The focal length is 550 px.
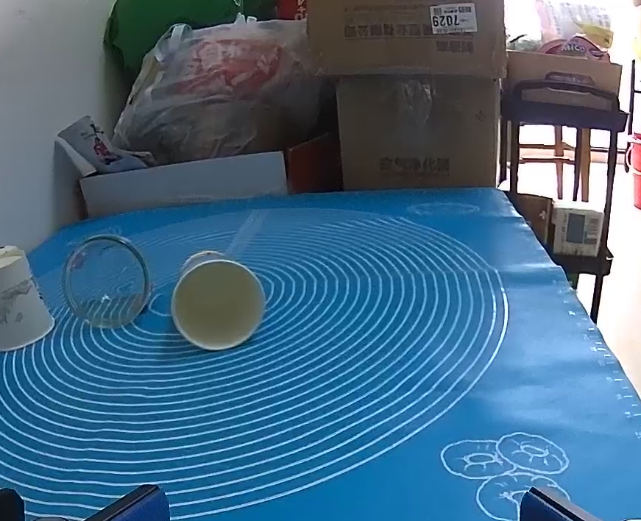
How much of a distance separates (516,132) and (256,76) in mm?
404

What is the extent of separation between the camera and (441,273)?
48.9cm

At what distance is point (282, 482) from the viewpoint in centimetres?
26.6

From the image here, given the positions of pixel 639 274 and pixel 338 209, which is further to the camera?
pixel 639 274

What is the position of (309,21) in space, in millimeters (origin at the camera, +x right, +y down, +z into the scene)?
(-18, -318, 680)

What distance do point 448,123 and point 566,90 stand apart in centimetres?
19.8

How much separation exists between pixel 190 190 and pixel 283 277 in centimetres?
35.3

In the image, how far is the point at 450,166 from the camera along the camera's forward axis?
0.793 metres

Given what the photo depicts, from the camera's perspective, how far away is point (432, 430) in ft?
0.960

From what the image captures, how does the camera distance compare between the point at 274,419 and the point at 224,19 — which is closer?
the point at 274,419

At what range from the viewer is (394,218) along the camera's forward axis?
2.125 ft

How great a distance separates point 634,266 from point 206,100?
4.526ft

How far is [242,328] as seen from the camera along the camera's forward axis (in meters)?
0.403

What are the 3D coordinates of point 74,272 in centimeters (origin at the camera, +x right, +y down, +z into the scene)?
(-21.9, 0.4, 45.8)

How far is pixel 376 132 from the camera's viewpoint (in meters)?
0.803

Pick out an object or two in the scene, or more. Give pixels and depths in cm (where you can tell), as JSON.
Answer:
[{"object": "white paper cup", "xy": [14, 304], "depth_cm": 43.7}, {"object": "clear glass", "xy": [107, 282]}, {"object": "blue mat", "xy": [282, 436], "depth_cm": 30.1}]

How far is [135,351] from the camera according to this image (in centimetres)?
41.4

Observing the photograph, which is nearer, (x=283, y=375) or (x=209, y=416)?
(x=209, y=416)
